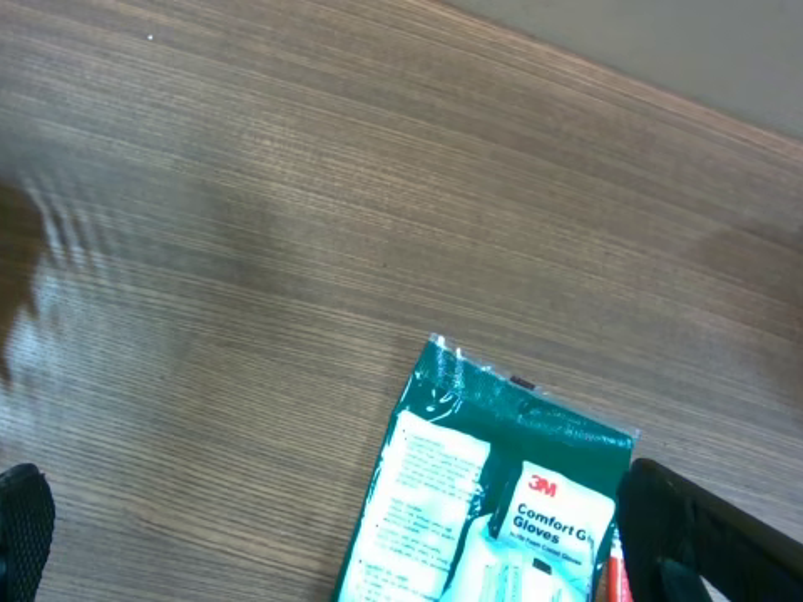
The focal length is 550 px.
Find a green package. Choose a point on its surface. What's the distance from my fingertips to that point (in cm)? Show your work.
Where the fingertips would meet: at (330, 494), depth ≈ 9.5 cm
Green package: at (485, 524), depth ≈ 28.1 cm
Ahead = object depth - fingertip depth = 28.1 - 9.5 = 18.6 cm
Right of the fingertips ≈ 7.9 cm
Down from the fingertips ≈ 8.1 cm
Straight-line distance = √(ahead² + right² + down²) = √(18.6² + 7.9² + 8.1²) = 21.8 cm
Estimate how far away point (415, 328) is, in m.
0.321
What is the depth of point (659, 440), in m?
0.327
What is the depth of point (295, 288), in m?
0.315
